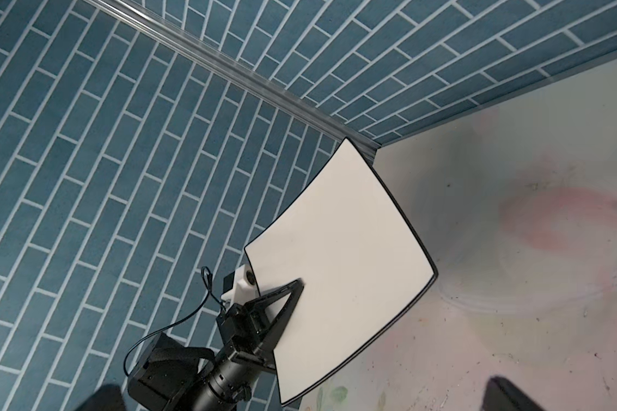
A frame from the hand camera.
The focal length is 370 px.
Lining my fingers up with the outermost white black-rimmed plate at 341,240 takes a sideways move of 0.052 meters right.
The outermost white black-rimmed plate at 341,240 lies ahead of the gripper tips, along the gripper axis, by 0.277 meters.
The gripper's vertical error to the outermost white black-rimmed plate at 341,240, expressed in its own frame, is 0.143 meters down.
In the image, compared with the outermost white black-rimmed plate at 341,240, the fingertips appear lower.
